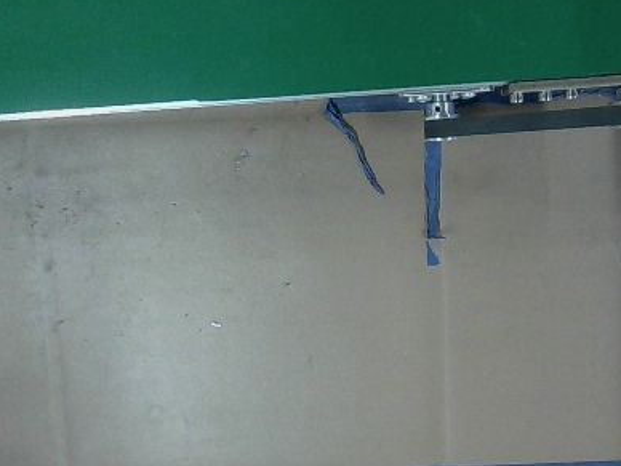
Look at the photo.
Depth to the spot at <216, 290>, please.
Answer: 47.5 centimeters
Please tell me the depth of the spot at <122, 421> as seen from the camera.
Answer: 49.2 centimeters
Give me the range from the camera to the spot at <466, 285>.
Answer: 46.2 centimeters
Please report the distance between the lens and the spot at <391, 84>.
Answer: 38.1 centimeters
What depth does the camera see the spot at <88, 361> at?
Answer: 48.8 centimeters
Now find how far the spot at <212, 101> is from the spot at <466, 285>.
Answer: 19.4 centimeters
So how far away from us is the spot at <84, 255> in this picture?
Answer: 48.0 centimeters
